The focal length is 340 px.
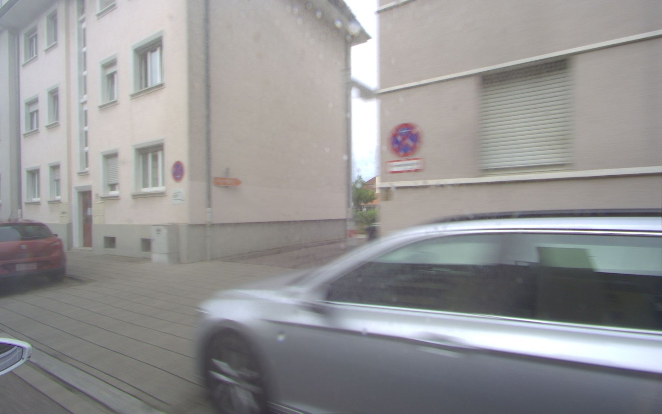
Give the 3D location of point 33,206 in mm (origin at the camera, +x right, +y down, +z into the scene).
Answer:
(-13796, -322, 15654)

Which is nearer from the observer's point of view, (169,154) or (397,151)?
(397,151)

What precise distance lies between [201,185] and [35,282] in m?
4.27

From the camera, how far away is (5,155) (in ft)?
54.0

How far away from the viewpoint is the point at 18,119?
52.8ft

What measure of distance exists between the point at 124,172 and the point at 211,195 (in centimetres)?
375

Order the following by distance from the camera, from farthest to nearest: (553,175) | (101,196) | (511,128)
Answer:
(101,196) > (511,128) > (553,175)

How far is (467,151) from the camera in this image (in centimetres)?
530

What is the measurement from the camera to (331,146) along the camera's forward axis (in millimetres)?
15840

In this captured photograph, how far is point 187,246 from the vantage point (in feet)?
31.0

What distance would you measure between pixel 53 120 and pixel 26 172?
3364 mm

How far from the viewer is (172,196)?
32.6 ft

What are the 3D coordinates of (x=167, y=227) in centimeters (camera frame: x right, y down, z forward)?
(-456, 39, 938)

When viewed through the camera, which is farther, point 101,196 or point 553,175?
point 101,196

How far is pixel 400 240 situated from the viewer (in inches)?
75.0

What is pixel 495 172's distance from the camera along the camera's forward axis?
17.3ft

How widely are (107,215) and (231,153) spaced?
17.2 feet

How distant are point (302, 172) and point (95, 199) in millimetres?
7665

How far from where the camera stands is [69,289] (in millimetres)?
6686

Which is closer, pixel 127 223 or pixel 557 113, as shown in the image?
pixel 557 113

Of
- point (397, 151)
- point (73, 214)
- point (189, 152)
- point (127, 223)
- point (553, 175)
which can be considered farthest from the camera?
point (73, 214)

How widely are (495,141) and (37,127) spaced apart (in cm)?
2010

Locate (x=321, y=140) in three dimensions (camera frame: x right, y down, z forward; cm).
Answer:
(-45, -311, 1507)
